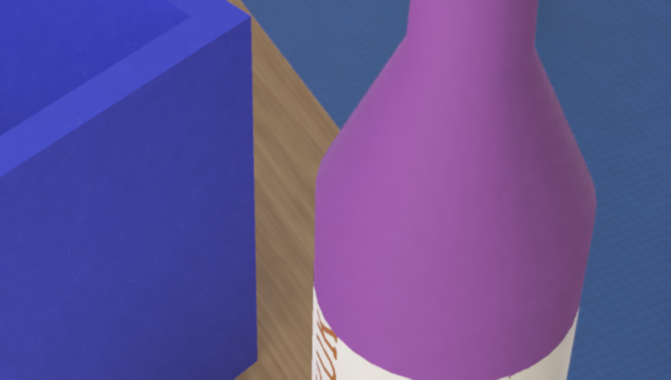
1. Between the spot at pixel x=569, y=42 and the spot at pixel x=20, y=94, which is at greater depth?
spot at pixel x=569, y=42
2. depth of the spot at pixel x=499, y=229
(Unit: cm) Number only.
43.7
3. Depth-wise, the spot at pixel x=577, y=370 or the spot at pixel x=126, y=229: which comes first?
spot at pixel x=126, y=229
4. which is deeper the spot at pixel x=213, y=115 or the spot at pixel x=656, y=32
spot at pixel x=656, y=32
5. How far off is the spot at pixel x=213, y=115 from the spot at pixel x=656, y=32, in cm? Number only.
145.9
